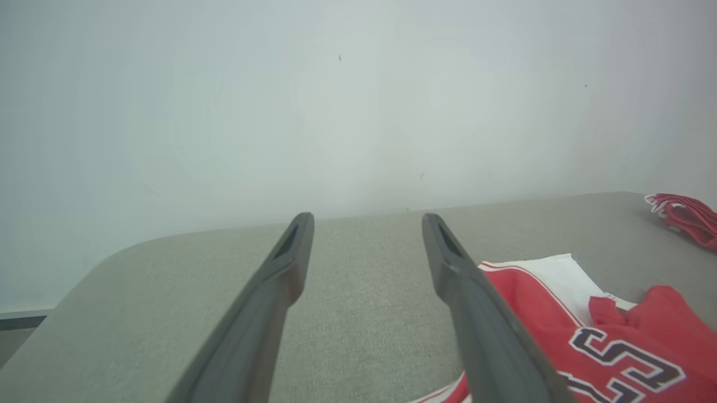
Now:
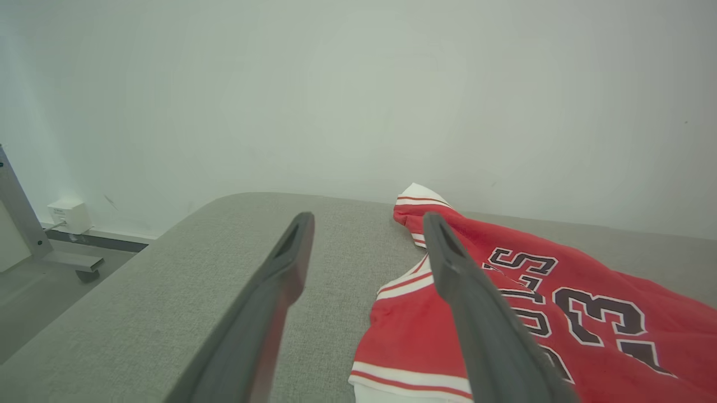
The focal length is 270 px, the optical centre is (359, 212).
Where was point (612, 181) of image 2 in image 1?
[525, 152]
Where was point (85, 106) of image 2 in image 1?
out of view
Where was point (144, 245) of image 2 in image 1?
[41, 317]
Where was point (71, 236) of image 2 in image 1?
out of view
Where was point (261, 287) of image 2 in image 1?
on the gripper
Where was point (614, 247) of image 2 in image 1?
[538, 227]
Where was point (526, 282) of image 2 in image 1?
hidden
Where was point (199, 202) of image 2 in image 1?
[94, 255]
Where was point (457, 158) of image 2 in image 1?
[380, 154]
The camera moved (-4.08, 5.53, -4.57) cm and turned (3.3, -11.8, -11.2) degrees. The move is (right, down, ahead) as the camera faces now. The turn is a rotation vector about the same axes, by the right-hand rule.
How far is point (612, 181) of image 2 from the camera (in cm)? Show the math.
Same point in image 1: (525, 152)
Lens distortion: too large to triangulate
Depth ≈ 60.4 cm
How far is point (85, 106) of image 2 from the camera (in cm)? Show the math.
Same point in image 1: out of view, so can't triangulate
Depth ≈ 64.2 cm
